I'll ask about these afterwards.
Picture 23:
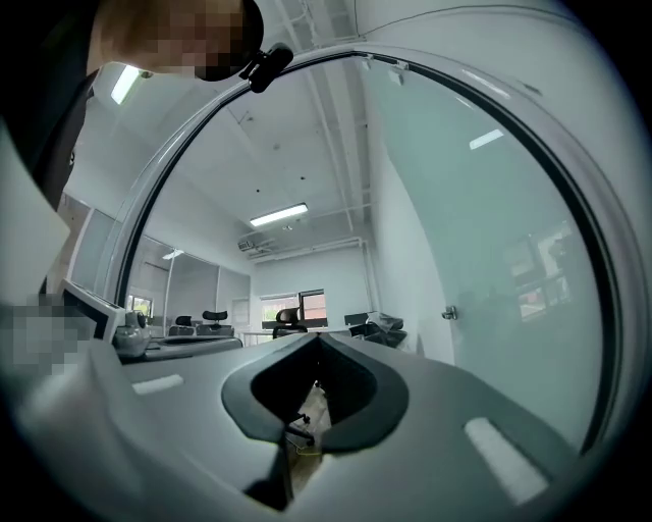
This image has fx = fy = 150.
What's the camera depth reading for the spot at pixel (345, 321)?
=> 3.63 m
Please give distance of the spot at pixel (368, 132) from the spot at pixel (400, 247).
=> 1.87 m
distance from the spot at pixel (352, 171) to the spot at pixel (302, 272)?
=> 3.05 m
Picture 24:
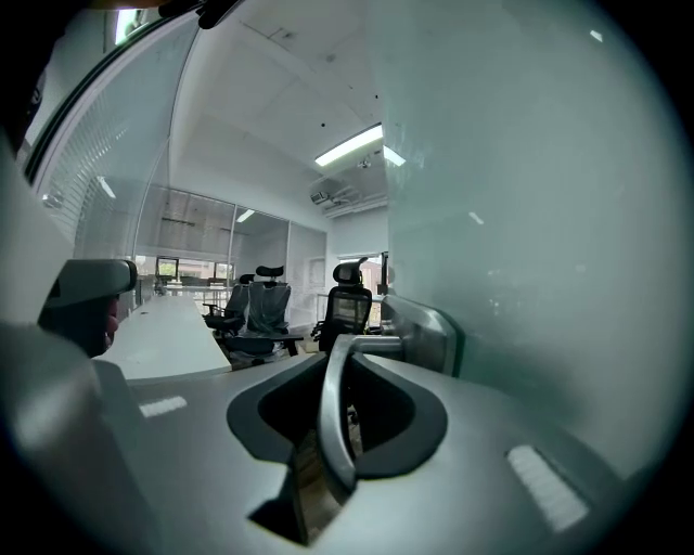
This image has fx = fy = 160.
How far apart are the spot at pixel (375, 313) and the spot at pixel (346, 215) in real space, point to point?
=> 2.79 m
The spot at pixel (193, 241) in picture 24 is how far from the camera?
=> 2.23 m
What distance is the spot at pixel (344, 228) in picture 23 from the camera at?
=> 4.44 m
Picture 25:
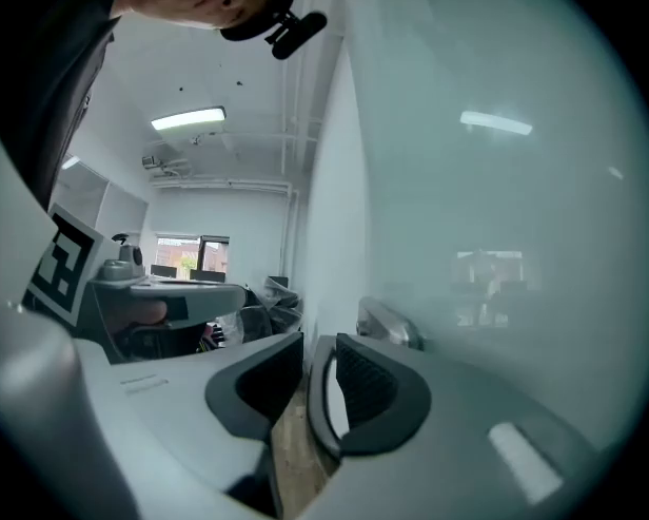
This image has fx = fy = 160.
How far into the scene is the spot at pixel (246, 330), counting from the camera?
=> 1.28 m
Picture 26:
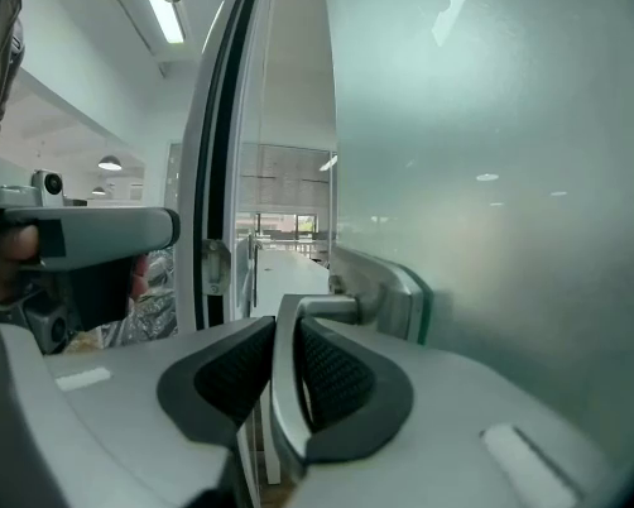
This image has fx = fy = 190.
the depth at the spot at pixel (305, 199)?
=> 3.19 m
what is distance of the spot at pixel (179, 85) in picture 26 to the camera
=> 2.01 m
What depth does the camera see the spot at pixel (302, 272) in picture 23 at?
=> 4.55 m
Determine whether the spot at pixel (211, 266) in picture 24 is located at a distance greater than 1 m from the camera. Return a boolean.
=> True
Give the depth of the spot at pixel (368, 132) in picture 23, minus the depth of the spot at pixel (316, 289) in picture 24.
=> -2.38 m
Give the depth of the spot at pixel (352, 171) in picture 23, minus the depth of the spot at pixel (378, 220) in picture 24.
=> -1.27 m
